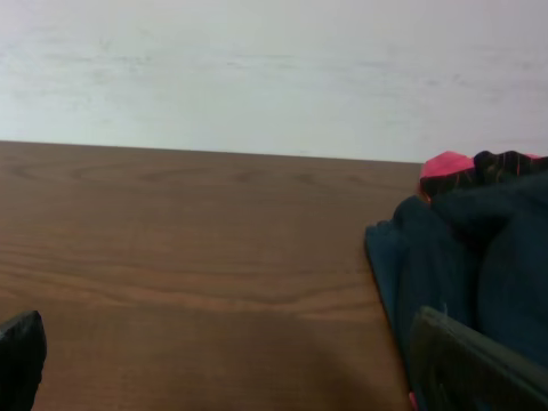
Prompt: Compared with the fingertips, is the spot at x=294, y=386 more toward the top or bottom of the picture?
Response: bottom

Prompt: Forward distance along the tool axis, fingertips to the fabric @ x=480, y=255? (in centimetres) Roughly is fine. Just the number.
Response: 25

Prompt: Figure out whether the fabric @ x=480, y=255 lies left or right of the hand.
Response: right

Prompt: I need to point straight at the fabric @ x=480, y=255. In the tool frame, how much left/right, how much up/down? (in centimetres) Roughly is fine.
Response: right by 26 and down by 13

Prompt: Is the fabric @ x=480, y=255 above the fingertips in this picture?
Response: yes

